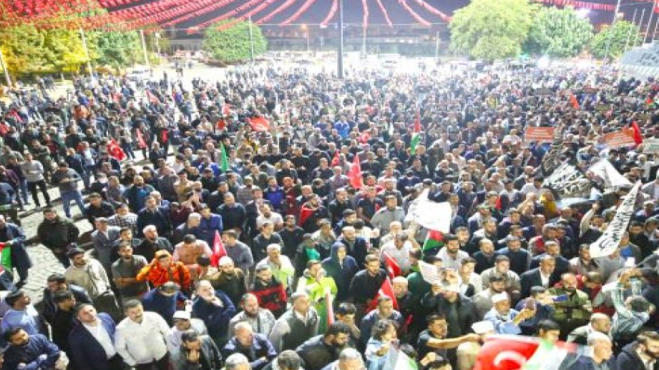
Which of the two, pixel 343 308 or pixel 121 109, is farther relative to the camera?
pixel 121 109

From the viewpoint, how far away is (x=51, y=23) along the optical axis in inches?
1294

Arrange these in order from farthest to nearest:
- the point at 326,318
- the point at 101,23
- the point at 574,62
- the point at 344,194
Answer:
the point at 574,62 → the point at 101,23 → the point at 344,194 → the point at 326,318

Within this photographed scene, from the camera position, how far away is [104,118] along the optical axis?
58.0 ft

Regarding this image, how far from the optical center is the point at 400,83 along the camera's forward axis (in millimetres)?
28085

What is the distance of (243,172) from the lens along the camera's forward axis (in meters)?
10.8

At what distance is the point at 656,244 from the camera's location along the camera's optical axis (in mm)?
6846

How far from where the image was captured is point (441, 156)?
1156cm

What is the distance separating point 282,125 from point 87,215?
9.70 m

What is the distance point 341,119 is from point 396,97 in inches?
231

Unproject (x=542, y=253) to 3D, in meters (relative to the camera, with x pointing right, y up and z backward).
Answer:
(3.34, -1.07, -6.61)

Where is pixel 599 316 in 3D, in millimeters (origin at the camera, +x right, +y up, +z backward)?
(2813, -1365, -4394)

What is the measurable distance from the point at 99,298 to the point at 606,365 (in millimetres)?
6017

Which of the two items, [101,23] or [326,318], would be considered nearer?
[326,318]

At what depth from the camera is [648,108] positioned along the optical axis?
18529mm

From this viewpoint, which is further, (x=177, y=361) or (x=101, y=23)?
(x=101, y=23)

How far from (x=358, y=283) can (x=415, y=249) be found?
1073 millimetres

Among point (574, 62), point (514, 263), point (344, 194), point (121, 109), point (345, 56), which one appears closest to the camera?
point (514, 263)

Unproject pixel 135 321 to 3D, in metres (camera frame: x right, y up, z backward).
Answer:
(-2.14, -1.50, -4.67)

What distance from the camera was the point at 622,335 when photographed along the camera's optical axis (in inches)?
193

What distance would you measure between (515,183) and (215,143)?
9.00 meters

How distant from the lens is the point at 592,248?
5789 millimetres

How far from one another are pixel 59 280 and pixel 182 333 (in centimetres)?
199
